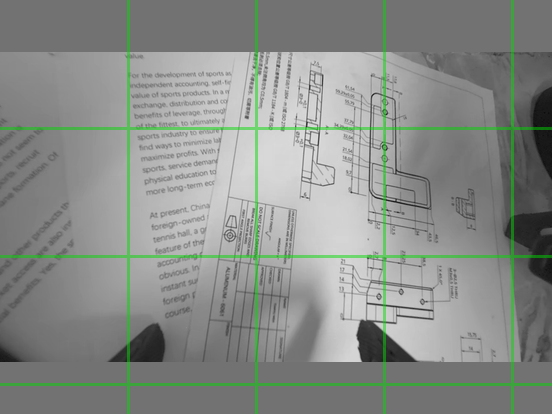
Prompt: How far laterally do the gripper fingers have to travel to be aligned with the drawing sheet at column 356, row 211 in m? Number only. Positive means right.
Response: 0.060

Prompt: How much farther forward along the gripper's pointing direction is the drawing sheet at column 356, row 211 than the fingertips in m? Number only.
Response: 0.055

